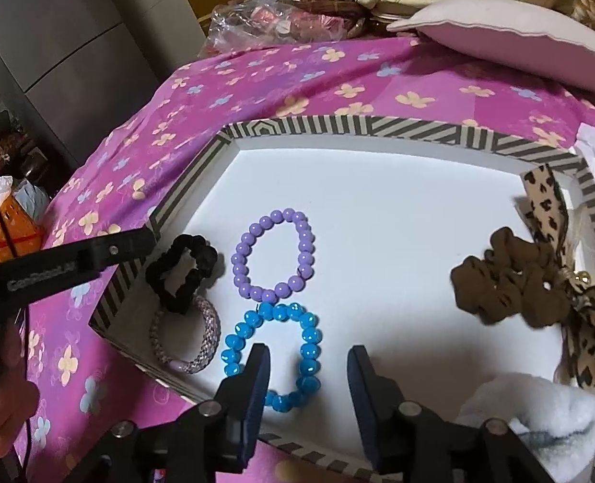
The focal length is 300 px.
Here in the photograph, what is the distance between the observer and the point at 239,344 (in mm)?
166

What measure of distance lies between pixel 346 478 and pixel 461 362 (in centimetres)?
8.5

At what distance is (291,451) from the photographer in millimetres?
97

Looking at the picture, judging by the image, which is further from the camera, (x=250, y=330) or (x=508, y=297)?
(x=250, y=330)

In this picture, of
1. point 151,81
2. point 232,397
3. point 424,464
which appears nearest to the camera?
point 424,464

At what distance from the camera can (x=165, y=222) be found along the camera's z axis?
235mm

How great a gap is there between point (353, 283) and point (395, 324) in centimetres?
3.6

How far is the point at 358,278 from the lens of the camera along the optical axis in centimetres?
17.5

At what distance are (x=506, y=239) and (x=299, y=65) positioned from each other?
0.468 metres

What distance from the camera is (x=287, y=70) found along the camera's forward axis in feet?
1.486

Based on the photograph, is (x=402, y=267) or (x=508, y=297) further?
(x=402, y=267)

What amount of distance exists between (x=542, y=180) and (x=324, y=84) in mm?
294

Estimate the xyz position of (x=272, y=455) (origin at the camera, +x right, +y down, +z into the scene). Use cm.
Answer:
(-1.4, 11.3, 12.6)

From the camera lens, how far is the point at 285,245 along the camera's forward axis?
0.679 feet

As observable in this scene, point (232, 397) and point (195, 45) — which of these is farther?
point (195, 45)

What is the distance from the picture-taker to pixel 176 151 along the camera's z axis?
0.329m

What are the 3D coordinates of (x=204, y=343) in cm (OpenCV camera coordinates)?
(-6.0, 6.4, 17.4)

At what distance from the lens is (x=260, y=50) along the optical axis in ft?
2.012

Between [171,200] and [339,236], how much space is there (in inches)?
5.82

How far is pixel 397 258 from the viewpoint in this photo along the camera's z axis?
17.6 cm

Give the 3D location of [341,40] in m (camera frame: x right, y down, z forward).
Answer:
(0.100, -0.493, 0.584)

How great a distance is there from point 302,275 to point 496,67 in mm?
434

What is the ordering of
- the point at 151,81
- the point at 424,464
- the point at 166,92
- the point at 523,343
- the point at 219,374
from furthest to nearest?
the point at 151,81, the point at 166,92, the point at 219,374, the point at 523,343, the point at 424,464
